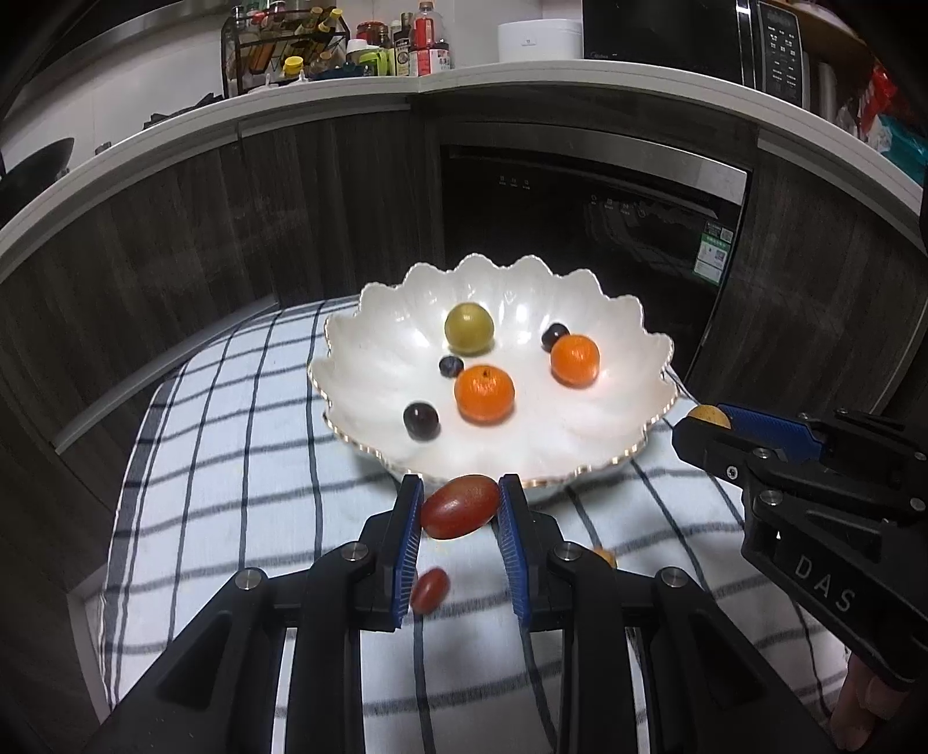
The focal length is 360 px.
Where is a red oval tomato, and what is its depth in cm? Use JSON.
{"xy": [459, 506], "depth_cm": 11.2}
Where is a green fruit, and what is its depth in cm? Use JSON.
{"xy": [468, 329], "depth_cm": 33.0}
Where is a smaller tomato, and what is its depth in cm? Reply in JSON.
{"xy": [431, 589], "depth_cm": 18.4}
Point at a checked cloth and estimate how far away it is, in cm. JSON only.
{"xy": [231, 406], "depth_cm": 31.3}
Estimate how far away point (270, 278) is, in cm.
58.9
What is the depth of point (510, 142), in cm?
51.7
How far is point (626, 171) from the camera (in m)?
0.411
